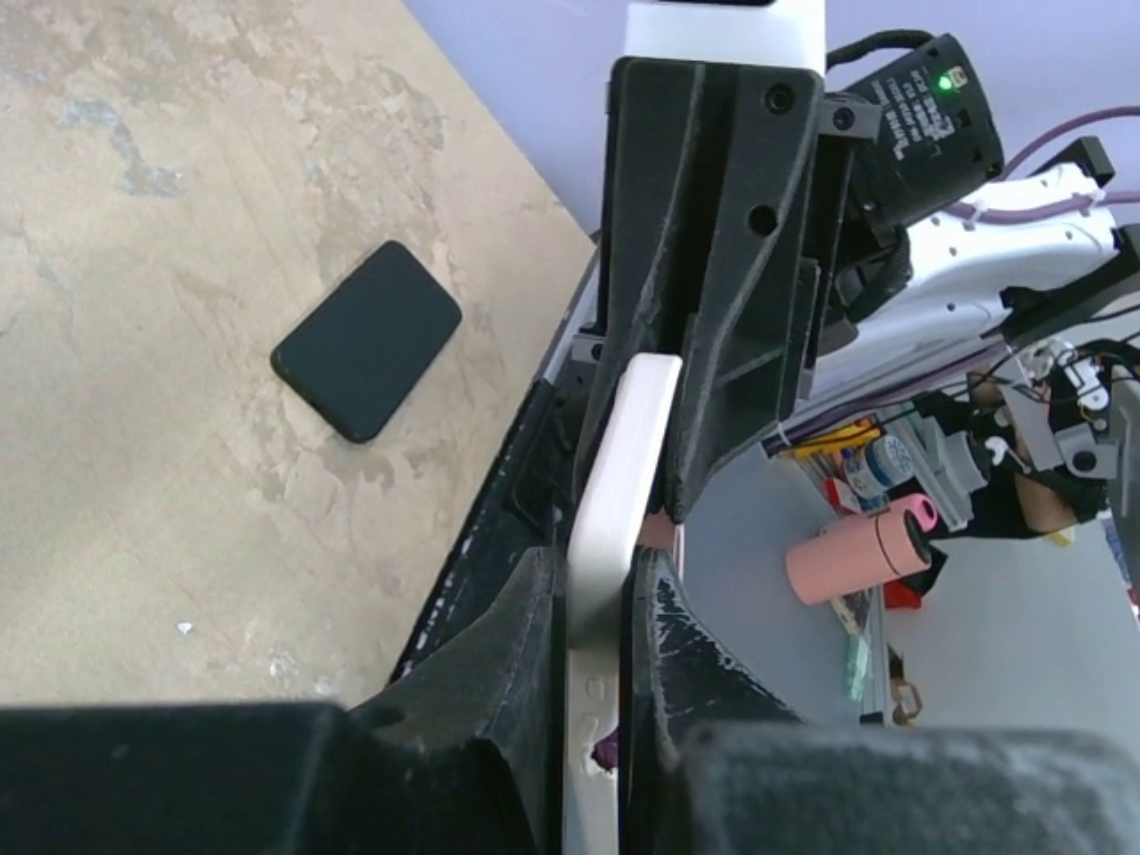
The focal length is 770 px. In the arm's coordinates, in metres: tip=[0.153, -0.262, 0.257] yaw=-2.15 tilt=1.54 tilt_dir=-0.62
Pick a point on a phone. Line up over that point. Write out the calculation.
Phone: at (358, 351)
Going straight down, the gripper lands at: (83, 789)
Offset right in the image ~ 0.041 m
Offset up in the image ~ 0.246 m
Image right, in the arm's axes = (cos(yaw), sin(yaw)) = (cos(-2.15), sin(-2.15)) = (-0.547, -0.837)
Image up, in the arm's axes = (-sin(yaw), cos(yaw)) = (0.837, -0.547)
Move = offset right * image right + offset up * image up = 0.041 * (-0.547, -0.837) + 0.246 * (0.837, -0.547) = (0.183, -0.169) m
New position = tip + move = (0.153, -0.262) + (0.183, -0.169) = (0.336, -0.431) m
Length of the move = sqrt(0.183**2 + (-0.169)**2) = 0.249 m
Lined up before moving (within 0.02 m)? 0.249 >= 0.02, so no
